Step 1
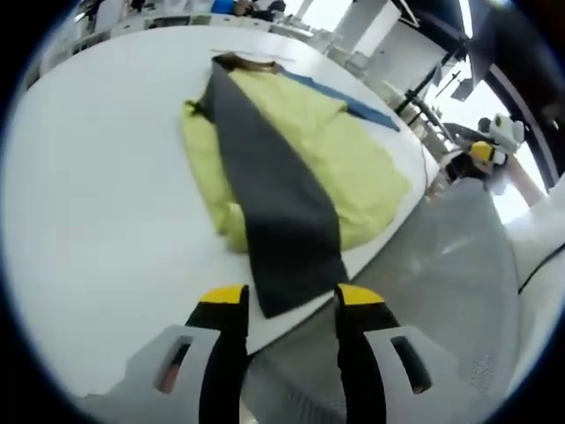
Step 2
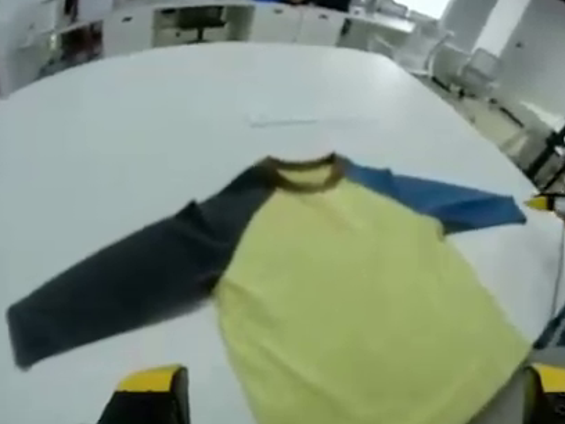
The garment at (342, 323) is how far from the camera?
30.1 cm
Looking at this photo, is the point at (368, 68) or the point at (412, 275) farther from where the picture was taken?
the point at (368, 68)
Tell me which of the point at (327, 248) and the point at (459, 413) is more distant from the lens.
the point at (327, 248)
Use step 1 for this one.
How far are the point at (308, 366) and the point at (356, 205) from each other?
17.6 cm
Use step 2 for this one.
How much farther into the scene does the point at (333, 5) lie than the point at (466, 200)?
165.3 cm
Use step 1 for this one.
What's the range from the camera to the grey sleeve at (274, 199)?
15.5 cm
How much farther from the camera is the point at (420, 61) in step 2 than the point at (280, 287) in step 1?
196.7 cm
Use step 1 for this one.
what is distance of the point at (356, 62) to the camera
273.8 cm
